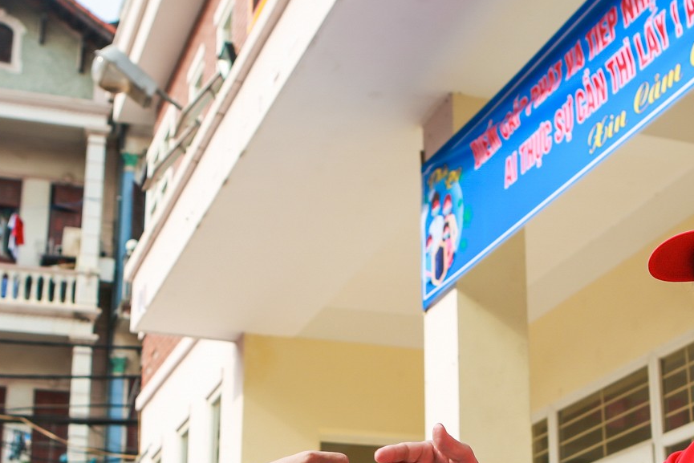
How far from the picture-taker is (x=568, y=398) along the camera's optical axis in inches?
334

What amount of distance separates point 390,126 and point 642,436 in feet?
9.33

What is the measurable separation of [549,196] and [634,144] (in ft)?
5.51

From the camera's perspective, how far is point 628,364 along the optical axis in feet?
25.3

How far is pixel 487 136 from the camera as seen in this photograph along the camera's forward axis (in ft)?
17.6

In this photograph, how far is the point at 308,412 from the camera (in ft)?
31.8

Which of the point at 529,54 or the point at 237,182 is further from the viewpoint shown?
the point at 237,182

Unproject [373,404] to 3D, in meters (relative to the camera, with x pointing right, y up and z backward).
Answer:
(0.22, -1.46, -9.91)

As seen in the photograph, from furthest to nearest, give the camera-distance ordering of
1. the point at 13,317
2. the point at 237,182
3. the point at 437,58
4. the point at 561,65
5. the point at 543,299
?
the point at 13,317
the point at 543,299
the point at 237,182
the point at 437,58
the point at 561,65

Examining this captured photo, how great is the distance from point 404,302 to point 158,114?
812 centimetres

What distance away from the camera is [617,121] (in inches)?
167

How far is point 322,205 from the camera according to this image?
23.5 ft

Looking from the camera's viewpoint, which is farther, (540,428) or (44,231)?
(44,231)

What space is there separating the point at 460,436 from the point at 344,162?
183 cm

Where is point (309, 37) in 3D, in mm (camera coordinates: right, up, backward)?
(-174, 885, -5514)

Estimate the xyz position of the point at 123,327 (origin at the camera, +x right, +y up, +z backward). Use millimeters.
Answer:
(-4153, -1792, -21843)

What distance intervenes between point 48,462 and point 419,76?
646 inches

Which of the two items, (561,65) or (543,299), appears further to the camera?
(543,299)

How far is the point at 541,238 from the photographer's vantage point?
7.54 metres

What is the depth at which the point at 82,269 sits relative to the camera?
834 inches

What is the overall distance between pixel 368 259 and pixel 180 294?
1.54m

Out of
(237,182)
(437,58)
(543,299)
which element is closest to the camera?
(437,58)

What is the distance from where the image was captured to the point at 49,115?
2197 cm
